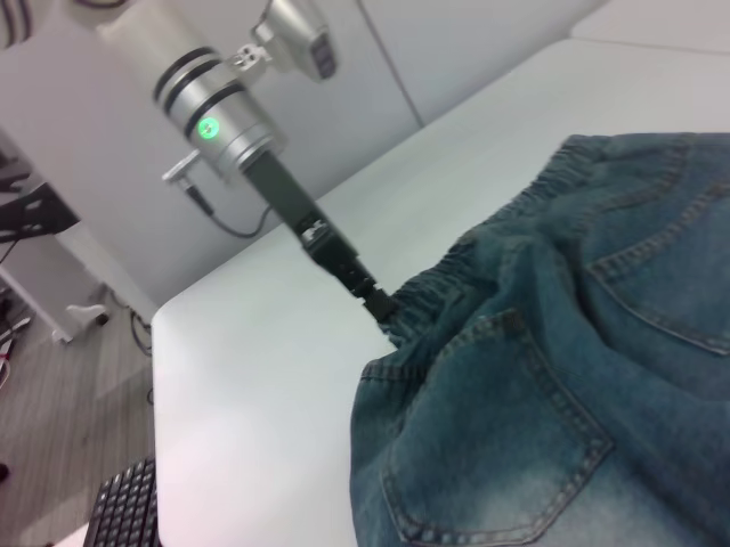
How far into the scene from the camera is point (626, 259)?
0.446 metres

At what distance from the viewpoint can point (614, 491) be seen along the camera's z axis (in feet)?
1.082

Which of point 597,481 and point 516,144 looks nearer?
point 597,481

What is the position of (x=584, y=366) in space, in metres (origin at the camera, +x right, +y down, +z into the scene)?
(0.116, 0.049, 0.379)

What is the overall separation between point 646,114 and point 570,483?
0.374 m

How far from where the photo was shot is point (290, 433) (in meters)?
0.503

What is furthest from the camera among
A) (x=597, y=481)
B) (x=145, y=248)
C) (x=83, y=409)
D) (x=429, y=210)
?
(x=83, y=409)

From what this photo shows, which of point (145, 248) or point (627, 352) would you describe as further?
point (145, 248)

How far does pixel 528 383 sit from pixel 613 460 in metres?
0.079

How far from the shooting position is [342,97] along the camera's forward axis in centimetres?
80.9

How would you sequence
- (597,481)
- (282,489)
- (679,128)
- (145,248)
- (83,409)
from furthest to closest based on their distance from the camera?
(83,409) → (145,248) → (679,128) → (282,489) → (597,481)

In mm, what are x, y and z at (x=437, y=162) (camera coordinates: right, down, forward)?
(71, -124, 747)

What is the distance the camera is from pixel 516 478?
36.7 centimetres

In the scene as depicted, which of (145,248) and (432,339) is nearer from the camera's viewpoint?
(432,339)

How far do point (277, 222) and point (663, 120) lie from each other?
0.461 metres

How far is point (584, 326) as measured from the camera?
0.399m

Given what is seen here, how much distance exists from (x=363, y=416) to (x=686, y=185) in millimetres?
273

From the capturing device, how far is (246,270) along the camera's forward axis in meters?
0.786

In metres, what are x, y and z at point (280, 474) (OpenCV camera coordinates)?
(-0.062, 0.135, 0.473)

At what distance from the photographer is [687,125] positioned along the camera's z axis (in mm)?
549

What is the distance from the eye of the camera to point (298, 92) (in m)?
0.792

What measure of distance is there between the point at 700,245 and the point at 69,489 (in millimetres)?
1776

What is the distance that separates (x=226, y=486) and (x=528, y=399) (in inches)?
8.99
